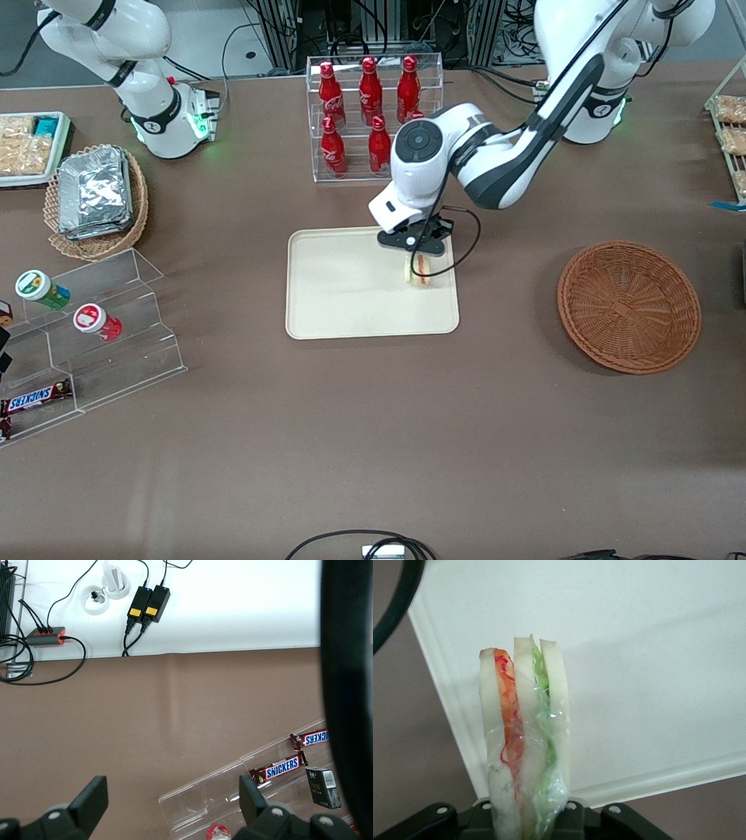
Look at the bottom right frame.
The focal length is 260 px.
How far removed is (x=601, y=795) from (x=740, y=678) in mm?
173

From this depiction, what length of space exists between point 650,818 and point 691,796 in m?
0.047

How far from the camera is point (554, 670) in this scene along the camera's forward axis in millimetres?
150

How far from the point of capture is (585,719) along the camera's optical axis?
0.810 feet

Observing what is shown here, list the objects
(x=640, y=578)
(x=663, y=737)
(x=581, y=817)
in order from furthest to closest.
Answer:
(x=663, y=737) > (x=640, y=578) > (x=581, y=817)

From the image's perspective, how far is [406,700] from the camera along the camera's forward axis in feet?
0.807

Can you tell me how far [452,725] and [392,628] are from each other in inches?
4.01

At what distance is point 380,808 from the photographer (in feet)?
0.890

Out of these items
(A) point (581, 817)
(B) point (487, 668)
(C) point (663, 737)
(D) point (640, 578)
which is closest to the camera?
(A) point (581, 817)

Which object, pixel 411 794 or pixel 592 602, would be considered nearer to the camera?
pixel 592 602

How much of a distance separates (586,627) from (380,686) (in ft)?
0.672

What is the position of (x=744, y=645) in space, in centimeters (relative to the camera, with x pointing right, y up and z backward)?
(16.5, 4.8, -23.1)

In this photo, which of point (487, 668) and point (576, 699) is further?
point (576, 699)

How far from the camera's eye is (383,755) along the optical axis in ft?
0.848

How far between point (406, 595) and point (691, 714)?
0.913ft

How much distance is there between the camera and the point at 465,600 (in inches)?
8.86

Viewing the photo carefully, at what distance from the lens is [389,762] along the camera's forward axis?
26.0 cm

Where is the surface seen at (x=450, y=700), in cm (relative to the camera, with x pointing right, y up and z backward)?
(-10.4, 0.0, -24.2)

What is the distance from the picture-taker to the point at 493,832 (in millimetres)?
92

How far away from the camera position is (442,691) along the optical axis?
0.240m

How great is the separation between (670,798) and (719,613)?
0.182 m

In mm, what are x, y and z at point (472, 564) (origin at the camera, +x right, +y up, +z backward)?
(-75, 116, -219)
